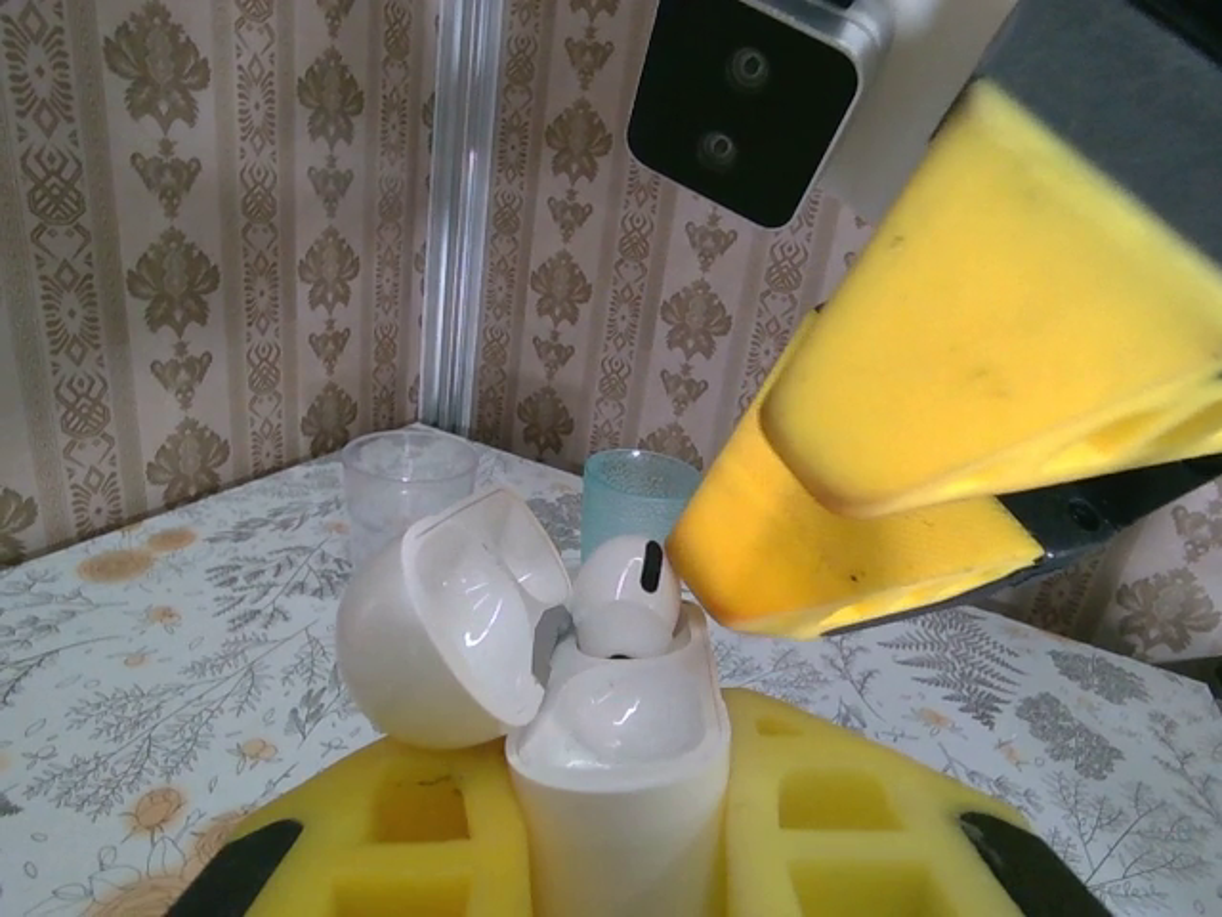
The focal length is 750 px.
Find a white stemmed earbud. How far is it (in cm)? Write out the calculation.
Position in the image: (625, 591)
Edges: (573, 597), (678, 597)
Apparent span = 678 - 573 = 105 px
Physical span ≈ 1.2 cm
Distance from the camera = focal length · physical span / apparent span = 750 · 1.2 / 105 = 8.6 cm
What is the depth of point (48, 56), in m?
0.410
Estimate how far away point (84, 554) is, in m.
0.470
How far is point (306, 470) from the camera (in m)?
0.628
